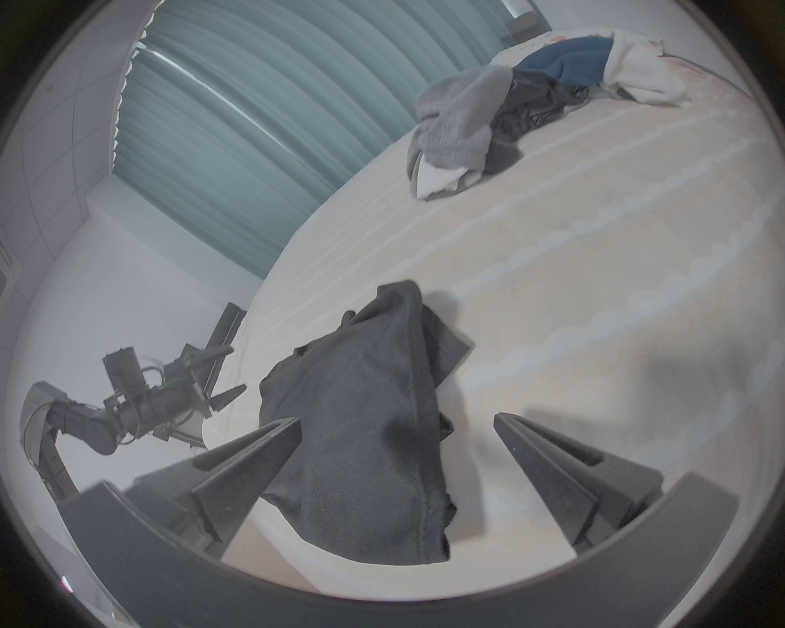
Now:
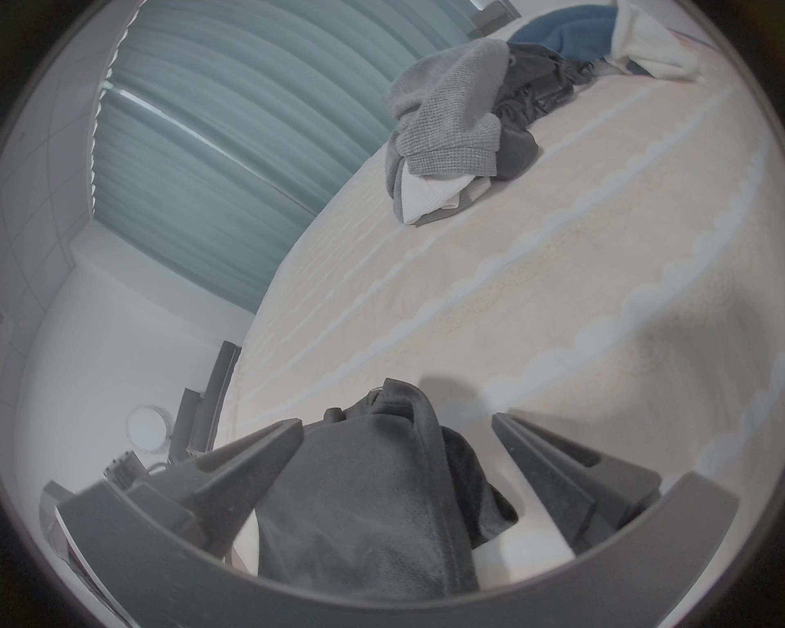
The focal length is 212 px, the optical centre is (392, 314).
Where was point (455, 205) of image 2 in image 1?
[455, 188]
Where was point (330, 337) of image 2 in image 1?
[349, 277]
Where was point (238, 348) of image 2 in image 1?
[242, 312]
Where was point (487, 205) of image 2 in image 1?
[476, 190]
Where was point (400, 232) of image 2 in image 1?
[413, 205]
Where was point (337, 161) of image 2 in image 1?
[361, 143]
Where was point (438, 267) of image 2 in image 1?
[436, 226]
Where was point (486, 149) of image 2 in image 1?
[478, 151]
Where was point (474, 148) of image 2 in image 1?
[469, 150]
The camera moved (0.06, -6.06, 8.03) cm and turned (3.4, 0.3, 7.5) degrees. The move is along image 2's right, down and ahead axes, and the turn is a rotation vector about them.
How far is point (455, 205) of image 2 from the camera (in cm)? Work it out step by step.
In image 1: (455, 188)
Lens distortion: too large to triangulate
Depth: about 18.2 cm
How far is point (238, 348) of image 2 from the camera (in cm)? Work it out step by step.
In image 1: (242, 312)
Lens distortion: too large to triangulate
Depth: about 207.4 cm
